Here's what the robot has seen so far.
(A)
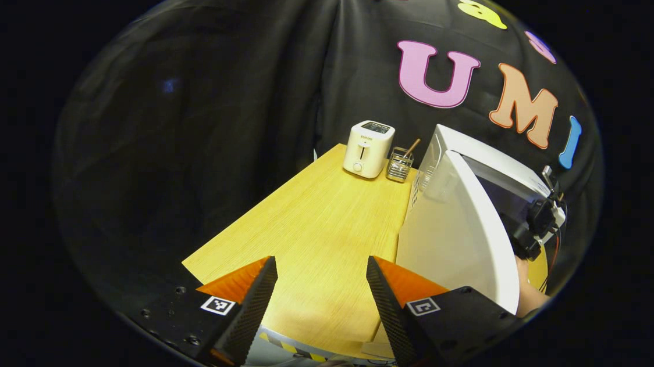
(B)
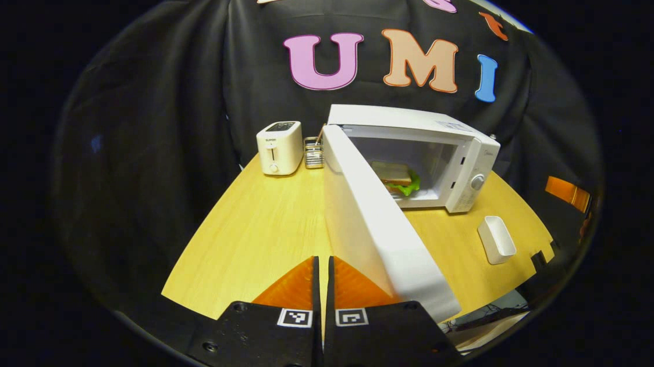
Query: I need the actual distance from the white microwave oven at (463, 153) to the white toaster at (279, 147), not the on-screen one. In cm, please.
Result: 51.3 cm.
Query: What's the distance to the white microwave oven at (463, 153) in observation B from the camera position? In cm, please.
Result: 32.9 cm.
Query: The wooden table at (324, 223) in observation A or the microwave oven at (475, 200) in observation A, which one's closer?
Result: The microwave oven.
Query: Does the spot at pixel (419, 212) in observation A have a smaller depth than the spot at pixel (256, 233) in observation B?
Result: Yes.
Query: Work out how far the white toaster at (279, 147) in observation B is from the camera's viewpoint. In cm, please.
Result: 56.0 cm.
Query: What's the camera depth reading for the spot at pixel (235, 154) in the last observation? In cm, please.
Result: 82.5 cm.
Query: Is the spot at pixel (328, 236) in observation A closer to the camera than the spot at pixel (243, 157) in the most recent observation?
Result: Yes.
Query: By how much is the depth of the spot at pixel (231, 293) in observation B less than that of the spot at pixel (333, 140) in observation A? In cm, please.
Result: 59.1 cm.
